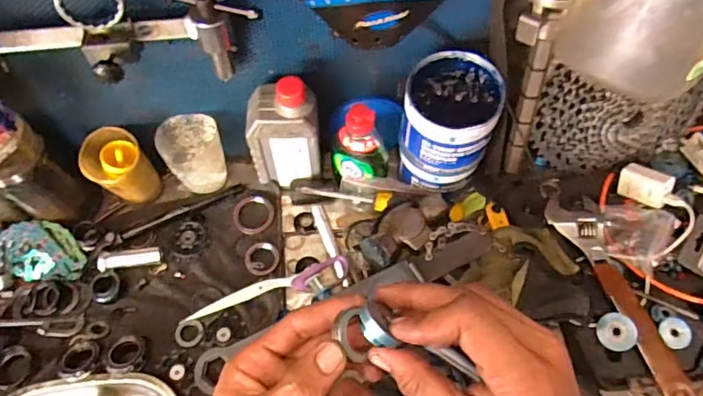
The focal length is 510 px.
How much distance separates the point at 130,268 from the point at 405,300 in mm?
434

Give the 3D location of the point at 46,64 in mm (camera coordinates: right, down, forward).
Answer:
(-320, -140, 530)

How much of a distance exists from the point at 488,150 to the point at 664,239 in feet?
0.699

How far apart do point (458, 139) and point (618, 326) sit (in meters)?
0.245

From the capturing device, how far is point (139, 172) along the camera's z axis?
63.5 cm

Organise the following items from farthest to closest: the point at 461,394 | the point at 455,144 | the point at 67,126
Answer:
1. the point at 67,126
2. the point at 455,144
3. the point at 461,394

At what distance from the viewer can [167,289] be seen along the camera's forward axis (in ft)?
2.015

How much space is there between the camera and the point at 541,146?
1.984 ft

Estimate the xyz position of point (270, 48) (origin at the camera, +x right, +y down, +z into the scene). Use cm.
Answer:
(-8.7, -16.0, 54.3)

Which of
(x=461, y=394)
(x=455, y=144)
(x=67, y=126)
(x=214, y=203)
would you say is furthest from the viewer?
(x=214, y=203)

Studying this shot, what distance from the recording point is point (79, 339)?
0.574 m

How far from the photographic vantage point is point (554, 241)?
0.543 m

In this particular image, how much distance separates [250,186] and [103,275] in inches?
8.09

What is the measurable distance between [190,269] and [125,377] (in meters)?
0.140

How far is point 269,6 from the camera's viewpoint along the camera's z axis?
1.616ft

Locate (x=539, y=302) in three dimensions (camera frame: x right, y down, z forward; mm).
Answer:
(185, 102, 496)

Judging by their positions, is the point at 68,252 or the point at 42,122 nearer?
the point at 42,122

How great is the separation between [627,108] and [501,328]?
387 millimetres

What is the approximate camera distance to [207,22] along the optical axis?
1.538 ft

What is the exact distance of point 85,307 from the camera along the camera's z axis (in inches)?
23.63

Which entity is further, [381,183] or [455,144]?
[381,183]

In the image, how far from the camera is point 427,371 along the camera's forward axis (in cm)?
27.5
